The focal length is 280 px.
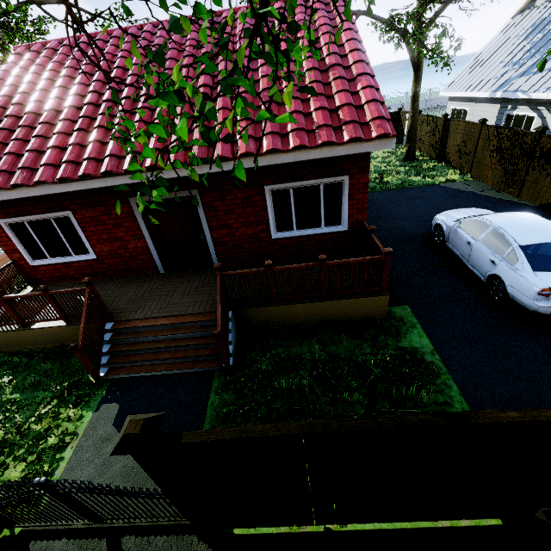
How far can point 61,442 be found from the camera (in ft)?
16.5

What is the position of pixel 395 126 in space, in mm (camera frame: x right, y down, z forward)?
(9318, -11589, 21375)

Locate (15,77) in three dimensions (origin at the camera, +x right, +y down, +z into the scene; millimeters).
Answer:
(-7537, -5743, 7973)

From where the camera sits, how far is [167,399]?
17.9 ft

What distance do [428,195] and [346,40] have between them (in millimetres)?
7733

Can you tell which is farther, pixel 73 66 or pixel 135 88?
pixel 73 66

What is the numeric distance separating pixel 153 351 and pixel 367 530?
4.95m

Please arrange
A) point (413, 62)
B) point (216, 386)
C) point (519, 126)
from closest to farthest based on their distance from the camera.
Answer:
point (216, 386)
point (519, 126)
point (413, 62)

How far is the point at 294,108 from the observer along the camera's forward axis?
6000 mm

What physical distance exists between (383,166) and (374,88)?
37.3 feet

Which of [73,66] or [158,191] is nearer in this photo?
[158,191]

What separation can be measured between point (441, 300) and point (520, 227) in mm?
2351

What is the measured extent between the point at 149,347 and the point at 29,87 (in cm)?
811

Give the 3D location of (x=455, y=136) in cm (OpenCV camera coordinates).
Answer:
(944, -728, 1442)

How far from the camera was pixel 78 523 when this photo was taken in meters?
3.93

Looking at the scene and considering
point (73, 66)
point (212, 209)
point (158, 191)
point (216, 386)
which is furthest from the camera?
point (73, 66)

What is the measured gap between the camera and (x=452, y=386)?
4.93 metres

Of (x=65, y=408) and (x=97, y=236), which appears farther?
(x=97, y=236)

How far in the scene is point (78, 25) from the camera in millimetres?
1711

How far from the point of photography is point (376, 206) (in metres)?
12.1

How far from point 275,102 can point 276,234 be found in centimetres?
304

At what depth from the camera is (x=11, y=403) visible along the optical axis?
584 centimetres

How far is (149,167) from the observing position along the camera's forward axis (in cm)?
593
